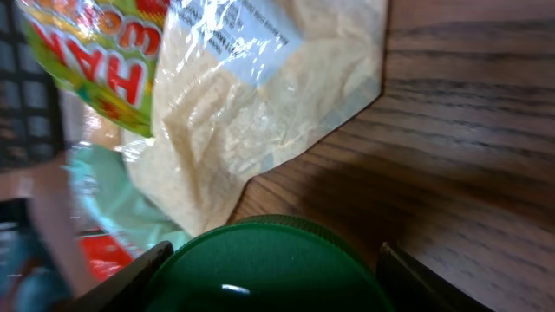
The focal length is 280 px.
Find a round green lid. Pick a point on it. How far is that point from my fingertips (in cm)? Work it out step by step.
Where the fingertips would meet: pixel (274, 258), depth: about 9.5 cm
Round green lid: pixel (270, 263), depth: about 7.2 cm
Ahead = object depth - fingertip depth = 7.2 - 9.5 = -2.3 cm
Right of the fingertips: about -0.1 cm
Down from the fingertips: about -0.7 cm
Total distance = sqrt(ahead^2 + right^2 + down^2) = sqrt((-2.3)^2 + (-0.1)^2 + (-0.7)^2) = 2.4 cm
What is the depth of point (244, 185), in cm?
18.7
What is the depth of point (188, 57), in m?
0.118
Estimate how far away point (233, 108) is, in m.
0.131
